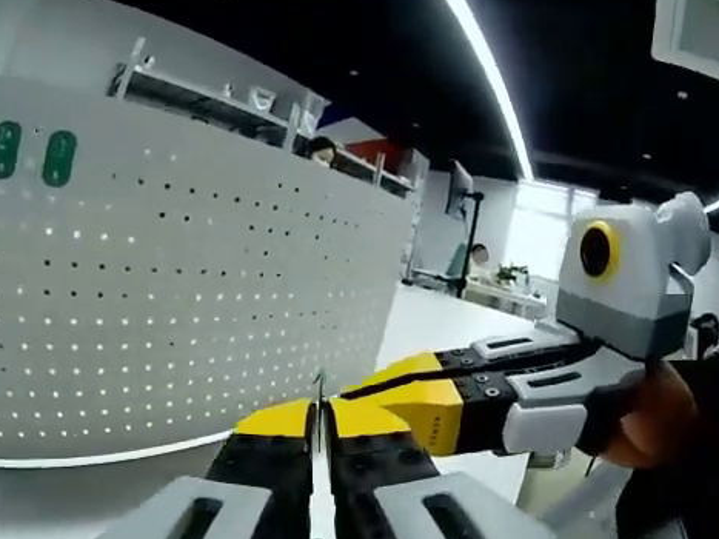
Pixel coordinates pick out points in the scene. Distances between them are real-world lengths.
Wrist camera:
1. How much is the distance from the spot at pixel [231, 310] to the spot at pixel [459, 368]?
Approximately 10.6 inches.
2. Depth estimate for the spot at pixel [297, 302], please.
Approximately 16.4 inches.
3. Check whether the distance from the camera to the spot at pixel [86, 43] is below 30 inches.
No.
